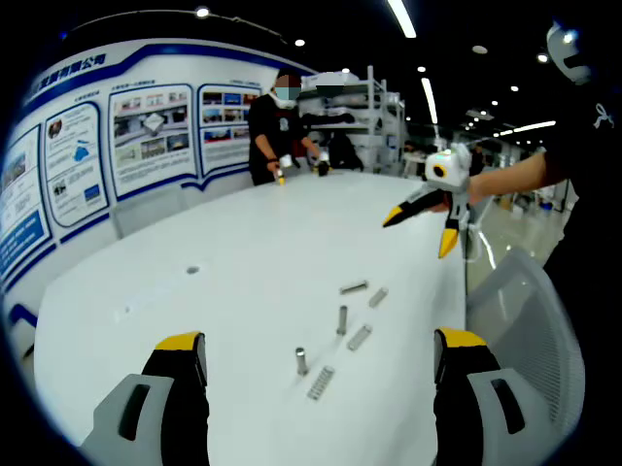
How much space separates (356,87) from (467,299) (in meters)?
2.607

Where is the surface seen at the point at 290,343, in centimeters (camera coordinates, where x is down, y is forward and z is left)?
(16.5, 29.1, 4.1)

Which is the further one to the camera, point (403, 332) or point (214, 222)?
point (214, 222)

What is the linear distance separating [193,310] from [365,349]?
0.326 meters

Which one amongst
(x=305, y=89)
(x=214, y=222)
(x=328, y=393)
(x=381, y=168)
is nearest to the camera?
(x=328, y=393)

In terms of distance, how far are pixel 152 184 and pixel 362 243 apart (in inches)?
81.20

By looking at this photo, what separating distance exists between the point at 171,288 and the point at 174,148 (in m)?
1.950

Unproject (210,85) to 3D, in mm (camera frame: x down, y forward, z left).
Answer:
(-1718, 1624, 1197)

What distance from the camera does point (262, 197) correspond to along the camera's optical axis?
3.433 feet

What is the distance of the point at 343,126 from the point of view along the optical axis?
85.03 inches

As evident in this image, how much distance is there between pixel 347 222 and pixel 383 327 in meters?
0.453

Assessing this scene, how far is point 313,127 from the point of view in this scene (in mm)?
2351

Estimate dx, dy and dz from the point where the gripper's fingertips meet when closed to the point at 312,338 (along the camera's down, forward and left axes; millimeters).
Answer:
(101, 185, 10)

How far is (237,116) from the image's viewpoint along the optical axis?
2099 mm

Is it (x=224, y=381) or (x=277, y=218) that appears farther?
(x=277, y=218)

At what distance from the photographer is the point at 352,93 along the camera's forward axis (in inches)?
93.27

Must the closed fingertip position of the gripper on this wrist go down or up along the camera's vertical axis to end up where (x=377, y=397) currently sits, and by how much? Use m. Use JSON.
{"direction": "down", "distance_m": 0.150}

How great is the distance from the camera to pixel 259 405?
0.632 ft

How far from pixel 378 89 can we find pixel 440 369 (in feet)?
9.628

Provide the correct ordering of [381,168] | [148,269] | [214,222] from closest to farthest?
1. [148,269]
2. [214,222]
3. [381,168]

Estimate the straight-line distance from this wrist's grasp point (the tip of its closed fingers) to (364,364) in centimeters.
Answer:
19.7

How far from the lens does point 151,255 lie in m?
0.518

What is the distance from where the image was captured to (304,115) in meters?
2.388

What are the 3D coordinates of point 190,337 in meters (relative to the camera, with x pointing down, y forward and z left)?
(0.051, 0.082, 0.065)

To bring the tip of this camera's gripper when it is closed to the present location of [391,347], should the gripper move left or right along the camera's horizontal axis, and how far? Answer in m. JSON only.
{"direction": "right", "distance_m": 0.113}

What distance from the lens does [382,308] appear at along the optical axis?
1.159 ft

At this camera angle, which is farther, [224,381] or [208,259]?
[208,259]
